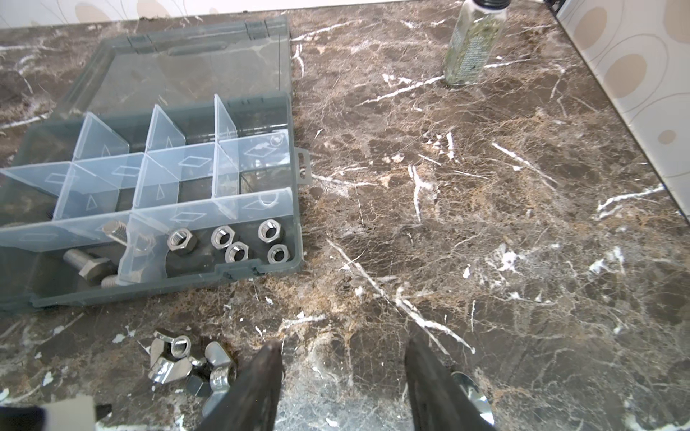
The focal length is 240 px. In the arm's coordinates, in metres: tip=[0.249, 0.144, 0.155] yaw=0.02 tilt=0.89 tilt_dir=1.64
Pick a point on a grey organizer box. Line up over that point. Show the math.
Grey organizer box: pixel (235, 146)
Spot straight below the gripper: (352, 339)
Gap right in the picture ≈ -0.117 m
Gap up in the picture ≈ 0.174 m
Picture right, in the arm's axes = (cos(yaw), sin(yaw)) = (cos(0.02), sin(0.02)) = (1.000, 0.020)
Picture up, in the arm's axes = (-sin(yaw), cos(yaw)) = (-0.020, 1.000)
Move = gap right * picture right + gap up * picture up = -0.117 * (1.000, 0.020) + 0.174 * (-0.020, 1.000) = (-0.120, 0.172) m
New position = tip + move = (0.249, 0.144) + (-0.120, 0.172) = (0.129, 0.316) m
Length of the move = sqrt((-0.120)^2 + 0.172^2) = 0.210 m
Lined up to begin with (within 0.02 m)? 0.210 >= 0.02, so no
